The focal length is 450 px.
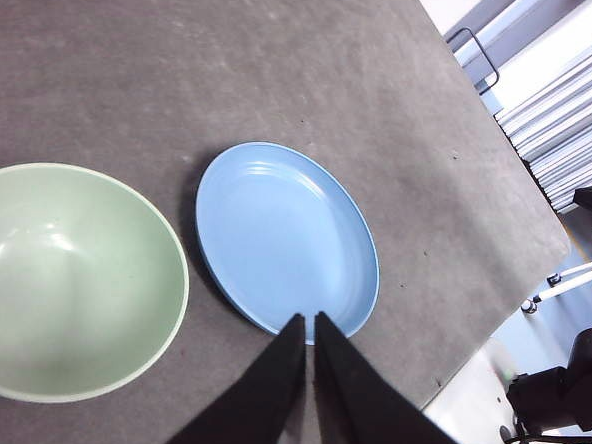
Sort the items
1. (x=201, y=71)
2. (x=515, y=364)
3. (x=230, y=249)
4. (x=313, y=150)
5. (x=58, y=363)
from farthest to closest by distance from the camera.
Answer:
1. (x=515, y=364)
2. (x=313, y=150)
3. (x=201, y=71)
4. (x=230, y=249)
5. (x=58, y=363)

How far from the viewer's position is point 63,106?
1.180 ft

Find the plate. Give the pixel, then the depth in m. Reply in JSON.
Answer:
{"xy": [284, 237], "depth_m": 0.426}

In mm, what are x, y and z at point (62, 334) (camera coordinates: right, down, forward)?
(-142, 68, 283)

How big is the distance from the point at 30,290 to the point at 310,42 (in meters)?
0.502

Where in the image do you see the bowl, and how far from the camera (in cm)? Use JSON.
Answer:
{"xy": [68, 278], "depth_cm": 30.1}

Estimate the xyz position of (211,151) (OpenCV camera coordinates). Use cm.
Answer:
(-8.0, -6.7, 43.1)

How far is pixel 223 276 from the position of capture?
0.360m

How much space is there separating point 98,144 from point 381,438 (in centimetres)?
35.2

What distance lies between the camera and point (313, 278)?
1.389 ft

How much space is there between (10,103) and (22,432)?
22.4 centimetres

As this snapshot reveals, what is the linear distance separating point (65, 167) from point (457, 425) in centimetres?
42.0

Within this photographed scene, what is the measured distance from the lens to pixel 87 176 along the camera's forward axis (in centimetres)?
29.3

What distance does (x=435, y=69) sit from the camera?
89.5 centimetres

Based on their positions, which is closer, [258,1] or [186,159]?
[186,159]

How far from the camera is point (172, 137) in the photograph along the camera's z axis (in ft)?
1.347

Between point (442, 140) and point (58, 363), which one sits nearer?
point (58, 363)

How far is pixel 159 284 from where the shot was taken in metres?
0.313

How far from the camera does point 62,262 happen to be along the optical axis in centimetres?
30.4
